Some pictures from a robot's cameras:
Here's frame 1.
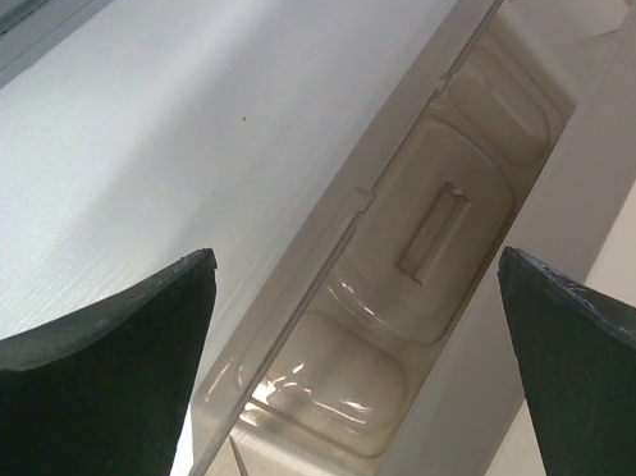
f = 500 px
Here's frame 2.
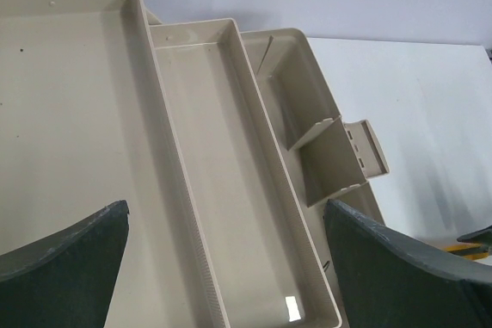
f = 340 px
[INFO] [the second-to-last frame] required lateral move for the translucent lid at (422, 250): Right
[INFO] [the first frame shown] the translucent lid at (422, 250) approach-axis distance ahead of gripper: 14.5 cm
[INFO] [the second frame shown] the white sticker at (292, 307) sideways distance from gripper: 6.8 cm to the right
